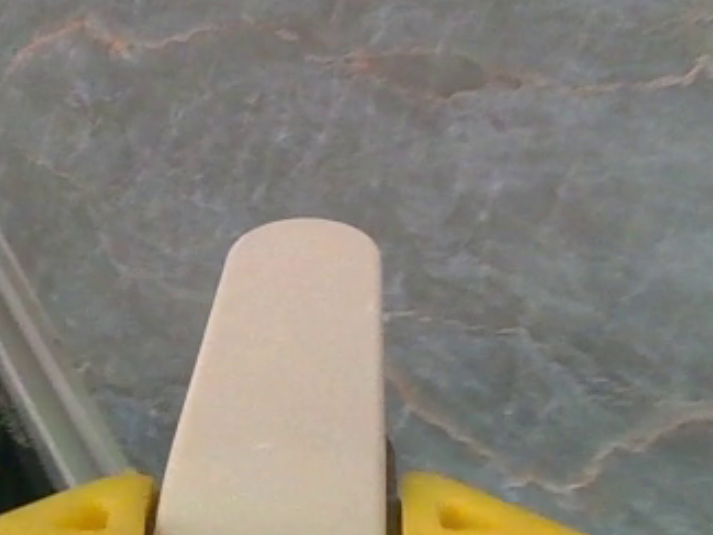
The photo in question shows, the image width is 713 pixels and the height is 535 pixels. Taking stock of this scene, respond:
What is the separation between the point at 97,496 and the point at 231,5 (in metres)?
0.321

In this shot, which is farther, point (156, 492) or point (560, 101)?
point (560, 101)

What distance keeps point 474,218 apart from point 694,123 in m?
0.070

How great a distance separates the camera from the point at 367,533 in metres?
0.081

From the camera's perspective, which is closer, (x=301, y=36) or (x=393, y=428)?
(x=393, y=428)

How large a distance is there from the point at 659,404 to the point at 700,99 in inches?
3.30

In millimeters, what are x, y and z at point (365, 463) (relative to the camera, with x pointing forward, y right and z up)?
(87, 1, -19)

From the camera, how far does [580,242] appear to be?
10.03 inches

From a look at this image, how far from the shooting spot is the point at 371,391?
96mm

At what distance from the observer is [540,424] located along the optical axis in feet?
0.827

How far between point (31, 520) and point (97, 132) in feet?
1.186

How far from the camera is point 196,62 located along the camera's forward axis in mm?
378

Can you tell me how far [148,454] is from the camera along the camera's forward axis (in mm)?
346

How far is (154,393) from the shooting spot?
0.352m

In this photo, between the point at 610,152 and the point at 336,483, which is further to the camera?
the point at 610,152

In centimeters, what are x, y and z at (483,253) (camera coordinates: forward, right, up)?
(27.3, 3.9, 0.5)

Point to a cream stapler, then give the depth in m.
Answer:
(270, 404), 0.093 m

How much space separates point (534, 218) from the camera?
0.868ft
